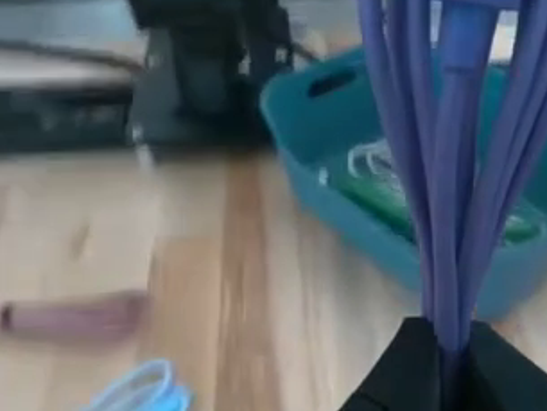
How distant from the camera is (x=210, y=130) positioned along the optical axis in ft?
1.492

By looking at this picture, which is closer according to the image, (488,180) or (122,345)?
(488,180)

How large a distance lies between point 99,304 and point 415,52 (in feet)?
1.003

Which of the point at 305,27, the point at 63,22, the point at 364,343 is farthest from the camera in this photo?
the point at 63,22

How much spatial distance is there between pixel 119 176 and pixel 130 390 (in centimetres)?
18.4

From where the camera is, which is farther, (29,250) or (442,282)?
(29,250)

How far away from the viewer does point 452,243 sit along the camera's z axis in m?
0.087

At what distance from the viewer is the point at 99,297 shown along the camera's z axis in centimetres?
36.8

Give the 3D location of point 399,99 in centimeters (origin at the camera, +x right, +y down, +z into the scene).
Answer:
(2.0, -1.6, 9.0)

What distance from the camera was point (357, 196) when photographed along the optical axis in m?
0.396

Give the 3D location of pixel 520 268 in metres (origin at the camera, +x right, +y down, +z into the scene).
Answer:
(0.128, 0.032, 0.285)

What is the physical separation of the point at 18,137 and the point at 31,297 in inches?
5.85

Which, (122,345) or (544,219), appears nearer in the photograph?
(122,345)

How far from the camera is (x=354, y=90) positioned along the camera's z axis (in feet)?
1.406

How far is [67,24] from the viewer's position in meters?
0.651

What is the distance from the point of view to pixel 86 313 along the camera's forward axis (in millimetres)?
352

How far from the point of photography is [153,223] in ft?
1.365

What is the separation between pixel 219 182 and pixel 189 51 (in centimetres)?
9.3

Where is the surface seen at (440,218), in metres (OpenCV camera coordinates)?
(0.025, 0.002, 0.087)

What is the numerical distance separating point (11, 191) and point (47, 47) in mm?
193

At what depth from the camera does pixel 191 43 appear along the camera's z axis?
0.433 m

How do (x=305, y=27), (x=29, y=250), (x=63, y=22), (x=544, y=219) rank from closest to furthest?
(x=544, y=219) → (x=29, y=250) → (x=305, y=27) → (x=63, y=22)

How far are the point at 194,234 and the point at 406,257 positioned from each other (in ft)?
0.499
